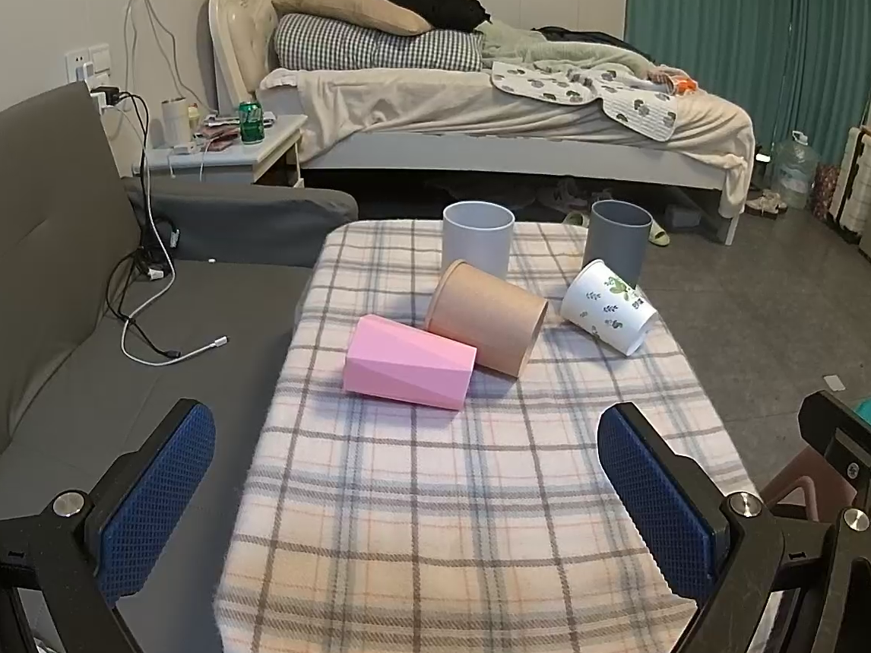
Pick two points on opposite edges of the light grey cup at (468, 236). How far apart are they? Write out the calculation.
True size ≈ 6.8 cm
Opposite edges: (442, 233), (511, 242)
Size in the image = √((511 - 442)² + (242 - 233)²) = 70 px
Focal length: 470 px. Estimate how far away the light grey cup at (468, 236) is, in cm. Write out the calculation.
Depth = focal length × true size / size in the image = 470 × 6.8 / 70 = 45.7 cm
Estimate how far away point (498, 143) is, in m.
1.581
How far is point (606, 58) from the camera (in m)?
1.789
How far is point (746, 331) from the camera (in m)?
1.205
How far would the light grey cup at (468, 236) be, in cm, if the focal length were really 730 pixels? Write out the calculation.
Depth = focal length × true size / size in the image = 730 × 6.8 / 70 = 70.9 cm
